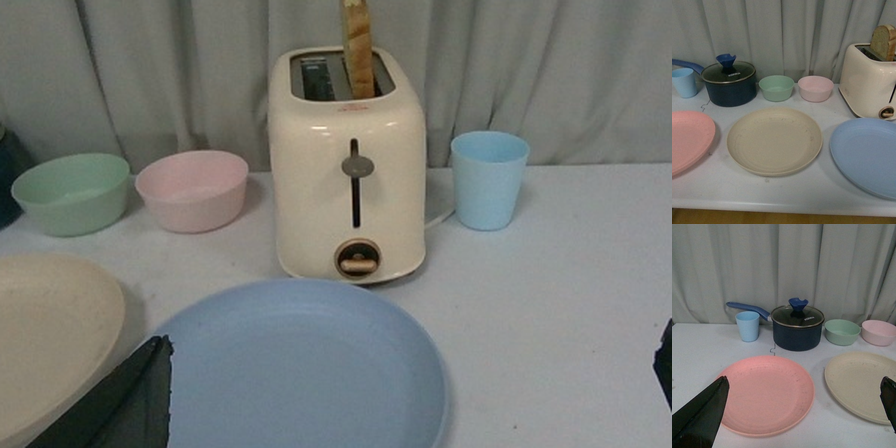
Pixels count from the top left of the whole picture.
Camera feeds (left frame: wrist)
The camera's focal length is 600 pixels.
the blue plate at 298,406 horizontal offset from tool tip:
0.040m left
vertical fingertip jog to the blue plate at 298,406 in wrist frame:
0.265m down
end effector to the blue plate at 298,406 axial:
0.217m
